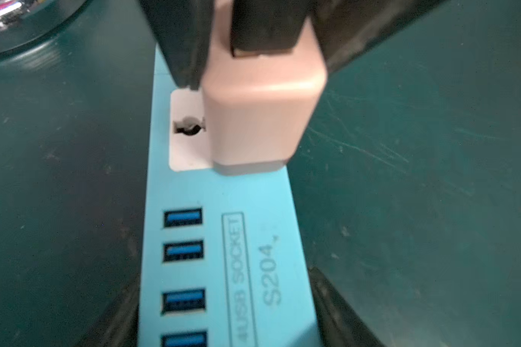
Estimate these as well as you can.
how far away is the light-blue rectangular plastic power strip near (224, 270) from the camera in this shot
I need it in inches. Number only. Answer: 3
